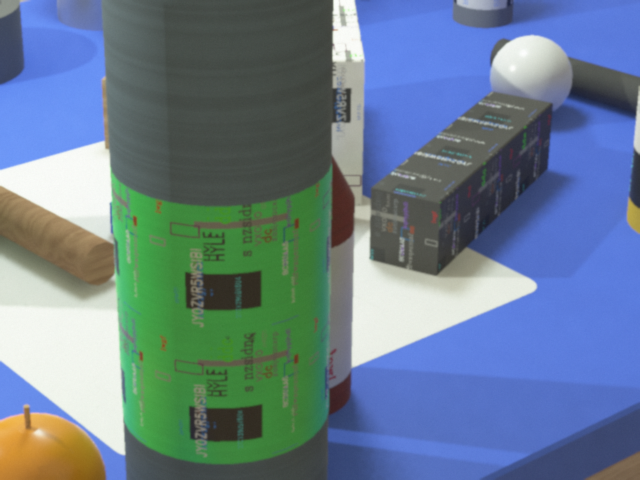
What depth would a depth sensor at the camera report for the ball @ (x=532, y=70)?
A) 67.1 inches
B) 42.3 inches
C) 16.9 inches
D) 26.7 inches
B)
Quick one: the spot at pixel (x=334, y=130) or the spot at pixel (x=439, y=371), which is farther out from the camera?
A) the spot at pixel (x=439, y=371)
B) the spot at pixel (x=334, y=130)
B)
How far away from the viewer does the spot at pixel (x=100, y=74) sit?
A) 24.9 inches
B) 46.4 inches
B)
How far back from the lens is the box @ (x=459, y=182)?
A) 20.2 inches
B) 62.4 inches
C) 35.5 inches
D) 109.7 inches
C)
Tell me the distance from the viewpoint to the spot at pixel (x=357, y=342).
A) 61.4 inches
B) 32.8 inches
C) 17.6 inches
B)
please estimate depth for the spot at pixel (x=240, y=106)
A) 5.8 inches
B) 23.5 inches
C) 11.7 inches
B)
